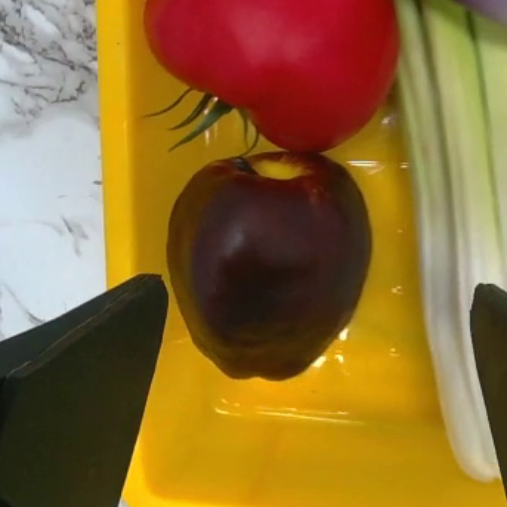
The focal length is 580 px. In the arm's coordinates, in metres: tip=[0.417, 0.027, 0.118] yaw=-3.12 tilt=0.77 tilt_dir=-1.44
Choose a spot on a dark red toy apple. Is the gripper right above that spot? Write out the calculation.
Dark red toy apple: at (269, 229)
Spot straight below the gripper: (329, 273)
Offset right in the picture ≈ -0.017 m
Offset up in the picture ≈ 0.015 m
Picture right, in the arm's axes = (cos(yaw), sin(yaw)) = (cos(-3.12), sin(-3.12)) = (-1.000, -0.022)
Picture up, in the arm's axes = (-sin(yaw), cos(yaw)) = (0.022, -1.000)
Move = offset right * picture right + offset up * picture up = -0.017 * (-1.000, -0.022) + 0.015 * (0.022, -1.000) = (0.017, -0.015) m
Target = tip + move = (0.417, 0.027) + (0.017, -0.015) = (0.434, 0.012) m
Distance to move = sqrt(0.017^2 + (-0.015)^2) = 0.023 m
Lined up (within 0.02 m)? 0.023 >= 0.02, so no
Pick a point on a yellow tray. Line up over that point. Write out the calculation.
Yellow tray: at (336, 454)
Spot straight below the gripper: (329, 273)
Offset right in the picture ≈ -0.003 m
Offset up in the picture ≈ -0.083 m
Picture right, in the arm's axes = (cos(yaw), sin(yaw)) = (cos(-3.12), sin(-3.12)) = (-1.000, -0.022)
Picture up, in the arm's axes = (-sin(yaw), cos(yaw)) = (0.022, -1.000)
Move = offset right * picture right + offset up * picture up = -0.003 * (-1.000, -0.022) + (-0.083) * (0.022, -1.000) = (0.001, 0.083) m
Target = tip + move = (0.417, 0.027) + (0.001, 0.083) = (0.418, 0.110) m
Distance to move = sqrt(0.001^2 + 0.083^2) = 0.083 m
Already lined up (within 0.02 m)? 0.083 >= 0.02, so no
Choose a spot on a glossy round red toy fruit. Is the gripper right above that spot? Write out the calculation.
Glossy round red toy fruit: at (269, 15)
Spot straight below the gripper: (329, 273)
Offset right in the picture ≈ -0.014 m
Offset up in the picture ≈ 0.076 m
Picture right, in the arm's axes = (cos(yaw), sin(yaw)) = (cos(-3.12), sin(-3.12)) = (-1.000, -0.022)
Picture up, in the arm's axes = (-sin(yaw), cos(yaw)) = (0.022, -1.000)
Move = offset right * picture right + offset up * picture up = -0.014 * (-1.000, -0.022) + 0.076 * (0.022, -1.000) = (0.016, -0.076) m
Target = tip + move = (0.417, 0.027) + (0.016, -0.076) = (0.433, -0.049) m
Distance to move = sqrt(0.016^2 + (-0.076)^2) = 0.078 m
Lined up (within 0.02 m)? 0.078 >= 0.02, so no
